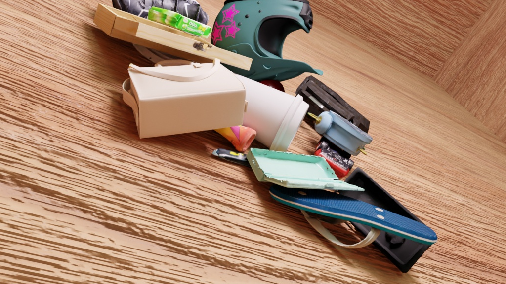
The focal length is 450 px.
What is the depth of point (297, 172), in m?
0.792
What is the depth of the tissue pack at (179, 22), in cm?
97.8
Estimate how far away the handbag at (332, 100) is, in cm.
119.0
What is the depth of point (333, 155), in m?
0.983
